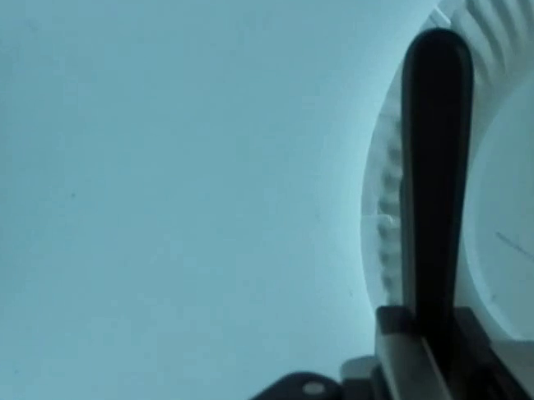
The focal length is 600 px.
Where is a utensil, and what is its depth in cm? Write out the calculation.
Pixel: (438, 161)
Edges: (434, 346), (438, 28)
Size in pixels = sqrt((438 - 434)^2 + (346 - 28)^2) = 318 px
Actual size ≈ 7.3 cm
Depth = focal length * actual size / size in pixels = 600 * 7.3 / 318 = 13.8 cm
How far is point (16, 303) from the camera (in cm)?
21.7
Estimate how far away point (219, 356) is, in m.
0.233
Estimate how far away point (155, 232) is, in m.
0.218
